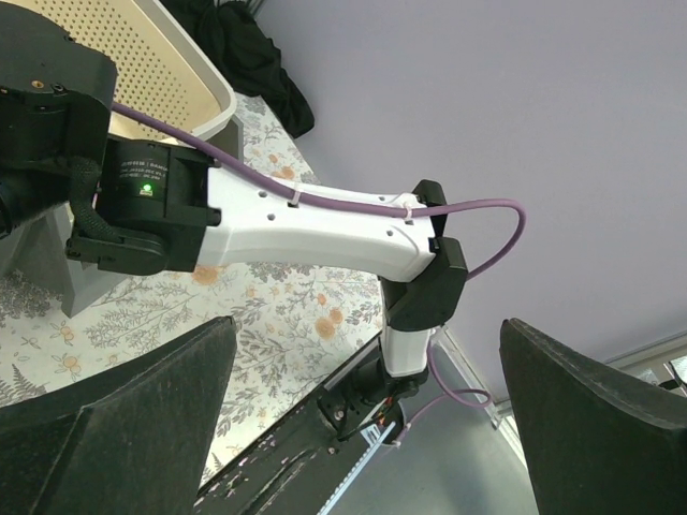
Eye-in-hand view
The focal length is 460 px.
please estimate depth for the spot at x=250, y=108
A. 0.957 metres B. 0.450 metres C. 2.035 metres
A
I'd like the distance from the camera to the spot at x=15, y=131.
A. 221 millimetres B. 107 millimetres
A
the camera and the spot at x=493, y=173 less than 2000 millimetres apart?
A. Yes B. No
A
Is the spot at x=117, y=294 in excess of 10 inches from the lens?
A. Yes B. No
A
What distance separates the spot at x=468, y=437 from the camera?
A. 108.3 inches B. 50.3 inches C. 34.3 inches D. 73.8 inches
C
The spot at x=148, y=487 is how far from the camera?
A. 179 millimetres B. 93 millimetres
B
